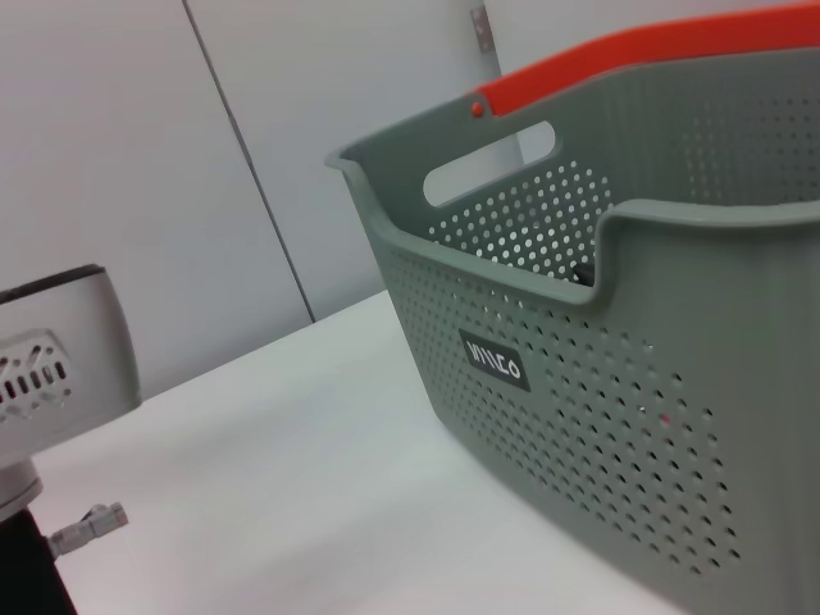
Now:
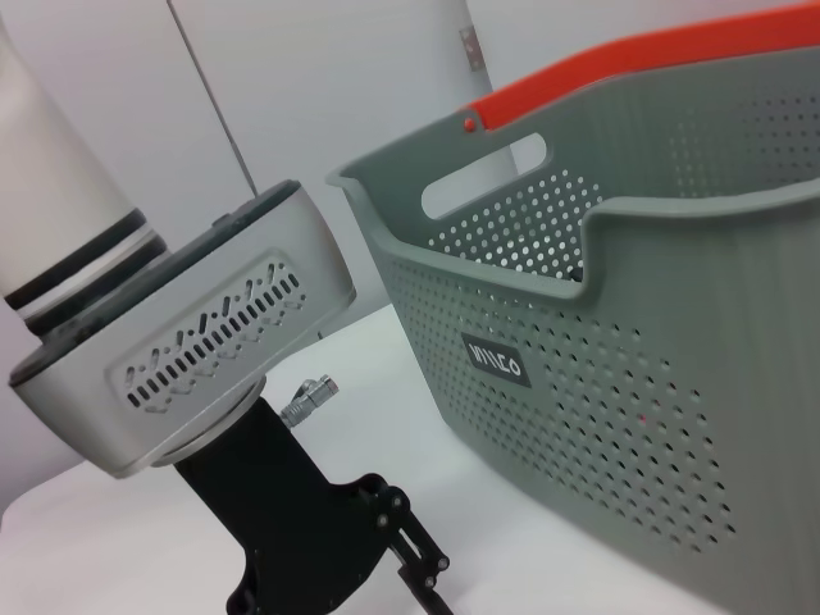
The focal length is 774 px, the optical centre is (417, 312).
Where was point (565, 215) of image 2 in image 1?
[571, 208]
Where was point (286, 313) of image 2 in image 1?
moved
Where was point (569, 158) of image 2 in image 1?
[578, 149]
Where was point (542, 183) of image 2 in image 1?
[549, 174]
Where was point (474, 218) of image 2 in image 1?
[477, 207]
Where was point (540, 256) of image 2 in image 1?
[543, 250]
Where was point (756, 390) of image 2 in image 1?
[775, 414]
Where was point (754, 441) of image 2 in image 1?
[768, 466]
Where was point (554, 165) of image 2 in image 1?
[562, 156]
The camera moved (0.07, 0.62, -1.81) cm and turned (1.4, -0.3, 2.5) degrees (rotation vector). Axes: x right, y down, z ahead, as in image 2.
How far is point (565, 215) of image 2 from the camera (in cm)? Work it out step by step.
In image 1: (571, 208)
Lens distortion: small
With the camera's turn undone = (571, 208) rotated by (-1.4, 0.3, -2.5) degrees = (570, 220)
Disparity in x = 570 - 565 = 5 px, too small to triangulate
Depth by eye ≈ 58.6 cm
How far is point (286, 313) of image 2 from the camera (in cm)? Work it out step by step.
In image 1: it moved, so can't triangulate
Depth by eye ≈ 28.4 cm
